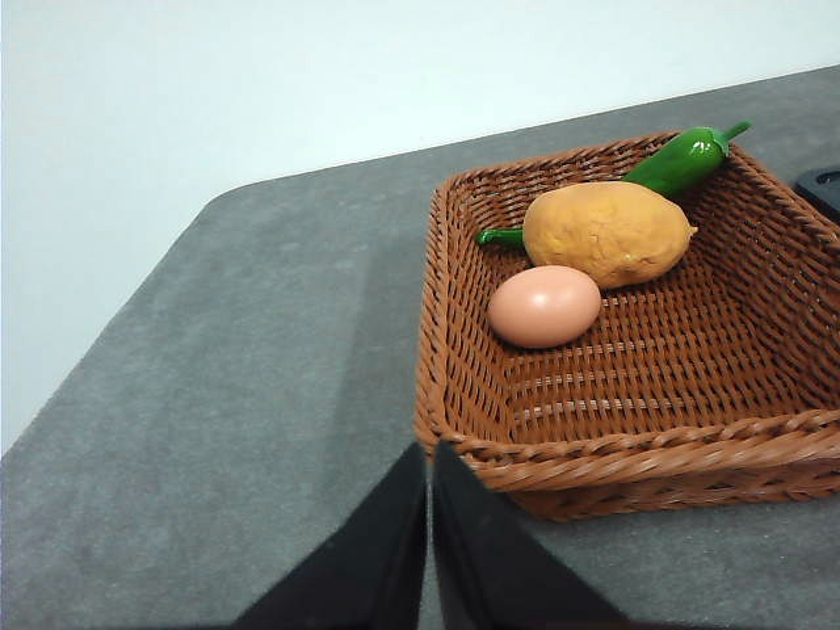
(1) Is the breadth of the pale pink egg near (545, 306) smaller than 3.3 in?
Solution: yes
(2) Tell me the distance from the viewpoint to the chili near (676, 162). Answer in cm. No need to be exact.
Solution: approximately 37 cm
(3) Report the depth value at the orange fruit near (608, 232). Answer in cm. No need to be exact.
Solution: approximately 32 cm
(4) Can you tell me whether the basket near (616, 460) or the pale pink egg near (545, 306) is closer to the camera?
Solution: the basket
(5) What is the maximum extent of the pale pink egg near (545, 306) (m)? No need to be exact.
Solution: approximately 0.06 m
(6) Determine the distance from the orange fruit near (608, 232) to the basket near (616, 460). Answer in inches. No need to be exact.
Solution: approximately 7 in
